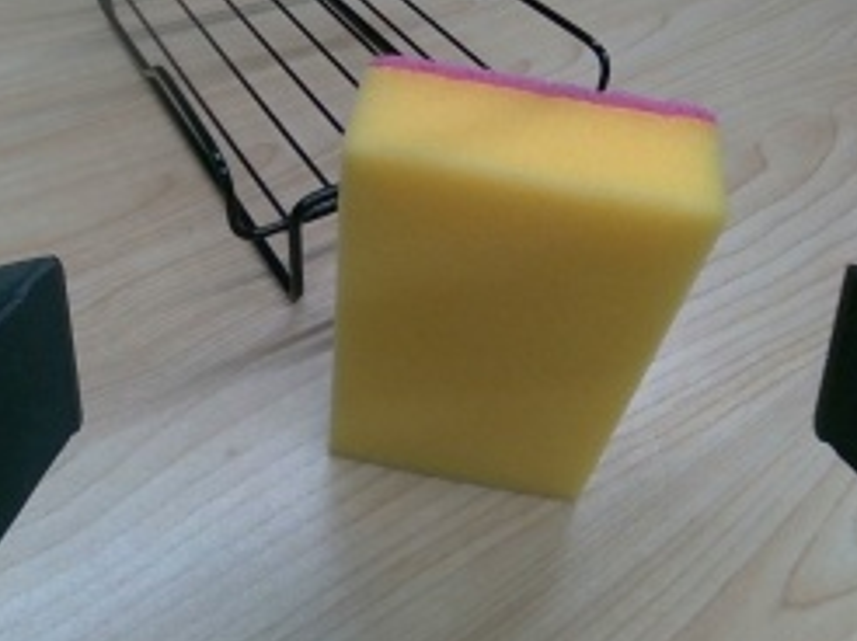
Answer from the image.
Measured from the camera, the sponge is 13.5cm away.
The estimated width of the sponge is 6.8cm.
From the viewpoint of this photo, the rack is 37.3cm away.
